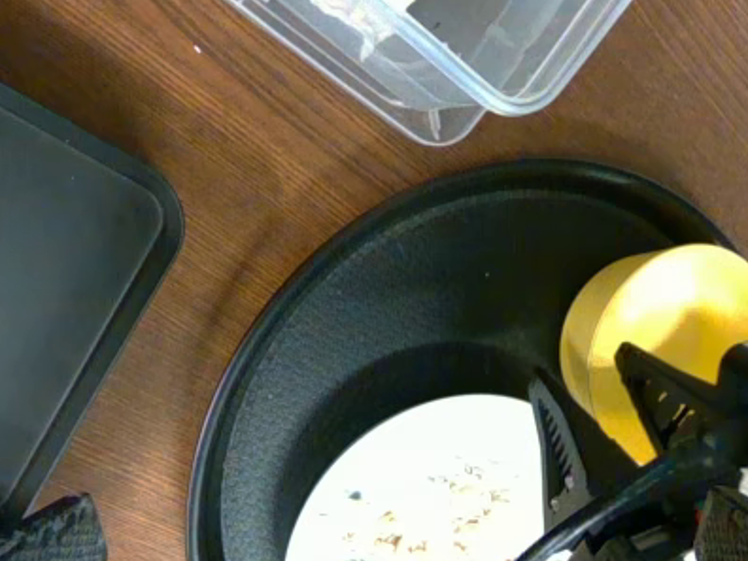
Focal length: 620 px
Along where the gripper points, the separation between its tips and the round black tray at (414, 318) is 0.213 m.
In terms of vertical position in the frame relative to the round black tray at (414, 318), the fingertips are further down.
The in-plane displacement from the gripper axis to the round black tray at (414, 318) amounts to 0.005 m to the right and 0.073 m down.
